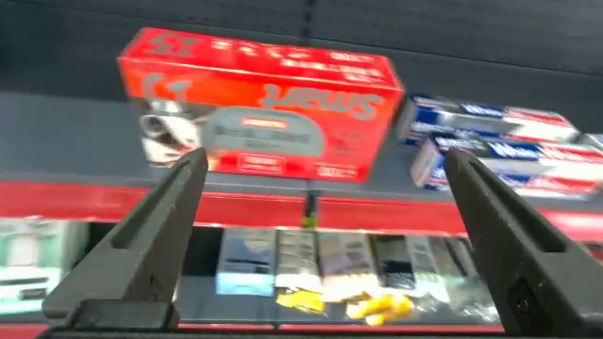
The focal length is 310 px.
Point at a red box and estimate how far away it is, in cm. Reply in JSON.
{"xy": [285, 107], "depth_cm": 27.8}
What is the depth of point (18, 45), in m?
0.454
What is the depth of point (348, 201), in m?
0.338
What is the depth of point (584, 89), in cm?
60.8
